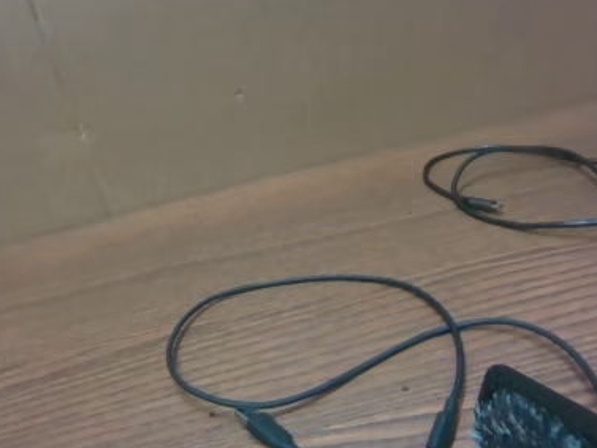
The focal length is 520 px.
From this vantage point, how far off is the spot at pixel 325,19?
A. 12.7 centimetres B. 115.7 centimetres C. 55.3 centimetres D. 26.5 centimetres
C
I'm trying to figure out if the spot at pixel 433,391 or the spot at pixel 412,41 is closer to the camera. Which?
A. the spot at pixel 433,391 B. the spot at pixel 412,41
A
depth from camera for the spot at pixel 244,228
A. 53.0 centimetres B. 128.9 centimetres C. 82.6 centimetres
A
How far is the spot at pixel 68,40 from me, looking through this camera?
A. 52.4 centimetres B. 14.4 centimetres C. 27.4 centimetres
A
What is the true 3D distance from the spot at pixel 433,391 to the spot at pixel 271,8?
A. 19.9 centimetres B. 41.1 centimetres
B
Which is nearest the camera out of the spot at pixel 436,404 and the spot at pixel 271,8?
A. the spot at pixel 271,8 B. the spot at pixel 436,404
B
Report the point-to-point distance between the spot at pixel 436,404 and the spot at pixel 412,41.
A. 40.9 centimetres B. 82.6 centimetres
A
